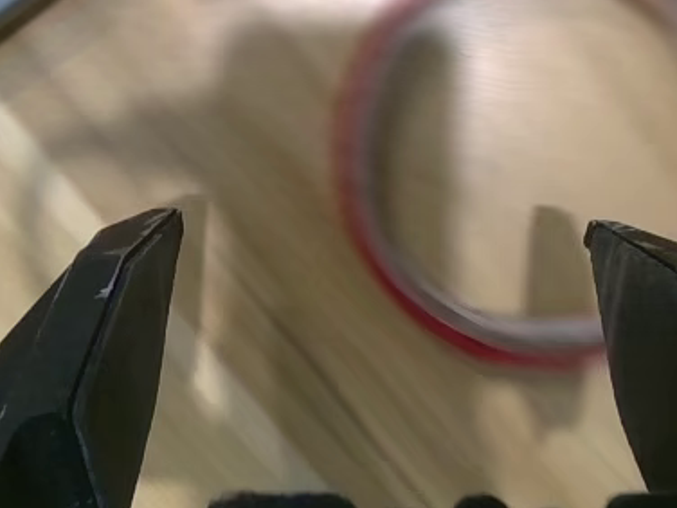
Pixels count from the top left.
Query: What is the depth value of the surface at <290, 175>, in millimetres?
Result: approximately 153 mm
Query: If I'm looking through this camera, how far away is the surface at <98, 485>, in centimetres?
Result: approximately 8.5 cm
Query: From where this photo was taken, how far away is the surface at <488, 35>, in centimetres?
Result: approximately 14.9 cm
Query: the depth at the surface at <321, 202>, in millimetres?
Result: approximately 155 mm
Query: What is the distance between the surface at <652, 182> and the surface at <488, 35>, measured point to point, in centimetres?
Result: approximately 4.8 cm
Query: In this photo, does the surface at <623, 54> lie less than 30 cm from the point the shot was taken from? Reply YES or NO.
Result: YES
